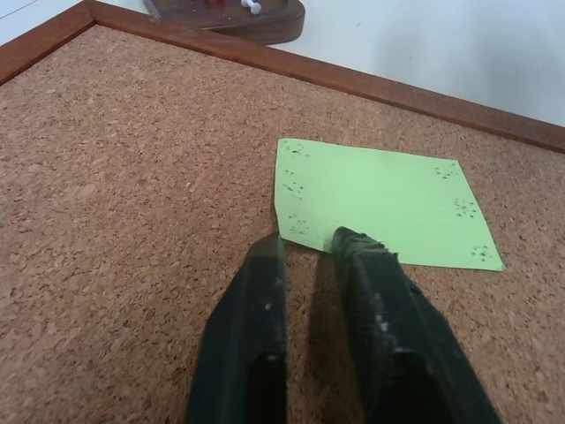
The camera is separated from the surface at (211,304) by 3.7 inches.
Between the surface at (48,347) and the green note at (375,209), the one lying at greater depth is the green note at (375,209).
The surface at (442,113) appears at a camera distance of 6.3 inches.
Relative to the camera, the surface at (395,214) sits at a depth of 4.7 inches.
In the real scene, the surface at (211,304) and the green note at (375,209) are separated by 2.5 inches, point to point.
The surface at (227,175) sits 4.8 inches from the camera.
